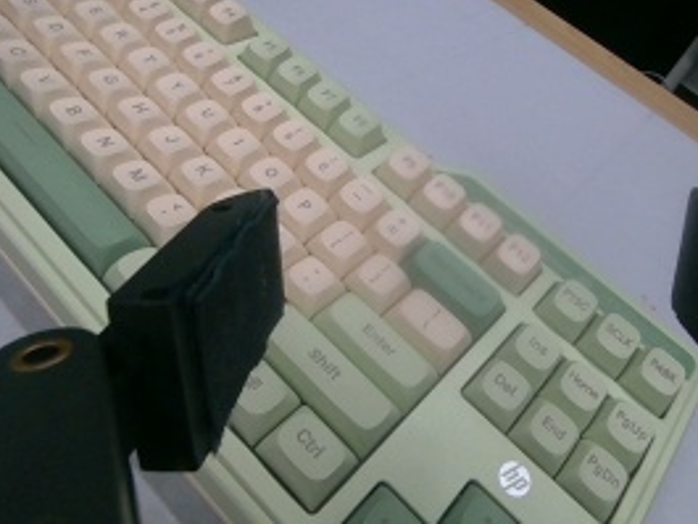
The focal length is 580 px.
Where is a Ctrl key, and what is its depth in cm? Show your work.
Pixel: (309, 456)
Endpoints: (281, 428), (336, 489)
Apparent span = sqrt((336 - 281)**2 + (489 - 428)**2) = 82 px
True span ~ 2.2 cm
Depth = focal length * true span / apparent span = 580 * 2.2 / 82 = 15.6 cm
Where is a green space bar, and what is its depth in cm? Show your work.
Pixel: (64, 193)
Endpoints: (6, 169), (47, 132)
Apparent span = sqrt((47 - 6)**2 + (169 - 132)**2) = 55 px
True span ~ 1.7 cm
Depth = focal length * true span / apparent span = 580 * 1.7 / 55 = 17.9 cm
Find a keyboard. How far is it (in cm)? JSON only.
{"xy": [475, 391], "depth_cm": 18.2}
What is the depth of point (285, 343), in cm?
16.9
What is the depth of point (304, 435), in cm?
15.4
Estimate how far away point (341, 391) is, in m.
0.165
